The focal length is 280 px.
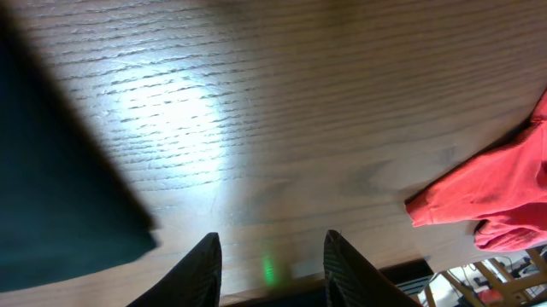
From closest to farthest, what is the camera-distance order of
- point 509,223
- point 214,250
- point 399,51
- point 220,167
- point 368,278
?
point 368,278 → point 214,250 → point 399,51 → point 220,167 → point 509,223

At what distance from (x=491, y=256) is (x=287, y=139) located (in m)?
0.434

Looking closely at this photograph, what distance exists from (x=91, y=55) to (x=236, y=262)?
20.6cm

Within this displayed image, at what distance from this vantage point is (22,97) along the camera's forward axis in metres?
0.124

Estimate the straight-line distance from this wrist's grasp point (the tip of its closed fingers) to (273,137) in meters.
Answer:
0.088

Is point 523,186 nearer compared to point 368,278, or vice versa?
point 368,278

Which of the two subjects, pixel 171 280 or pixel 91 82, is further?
pixel 91 82

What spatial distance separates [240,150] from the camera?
0.172m

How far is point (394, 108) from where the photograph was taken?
17.7 centimetres

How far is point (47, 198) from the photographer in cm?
16.3

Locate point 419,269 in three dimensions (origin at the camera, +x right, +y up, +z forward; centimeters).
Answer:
(19.1, -15.1, 35.5)

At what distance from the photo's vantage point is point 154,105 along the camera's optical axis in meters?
0.140

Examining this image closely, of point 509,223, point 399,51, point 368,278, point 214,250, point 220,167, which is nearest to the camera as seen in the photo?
point 368,278

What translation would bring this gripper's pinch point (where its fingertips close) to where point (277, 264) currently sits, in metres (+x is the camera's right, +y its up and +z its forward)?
(0.007, -0.079, 0.184)

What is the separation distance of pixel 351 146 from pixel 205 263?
14.3cm

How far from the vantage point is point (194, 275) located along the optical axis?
65 millimetres

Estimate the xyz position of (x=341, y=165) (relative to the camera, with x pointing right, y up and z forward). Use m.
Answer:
(0.051, -0.010, 0.202)

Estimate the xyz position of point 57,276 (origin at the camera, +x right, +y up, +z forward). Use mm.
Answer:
(-166, -97, 213)

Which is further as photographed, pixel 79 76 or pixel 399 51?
pixel 399 51

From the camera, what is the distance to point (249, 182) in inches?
7.56

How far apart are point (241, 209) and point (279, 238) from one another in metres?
0.060

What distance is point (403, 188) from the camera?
0.240 meters

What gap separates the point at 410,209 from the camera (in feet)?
0.817

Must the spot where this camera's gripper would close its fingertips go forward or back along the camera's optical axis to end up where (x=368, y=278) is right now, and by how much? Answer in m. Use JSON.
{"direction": "back", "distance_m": 0.033}

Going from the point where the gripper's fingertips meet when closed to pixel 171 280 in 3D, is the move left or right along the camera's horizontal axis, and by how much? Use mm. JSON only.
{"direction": "left", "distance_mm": 22}

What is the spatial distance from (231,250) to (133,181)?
4.39 inches

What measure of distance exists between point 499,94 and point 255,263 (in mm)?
240
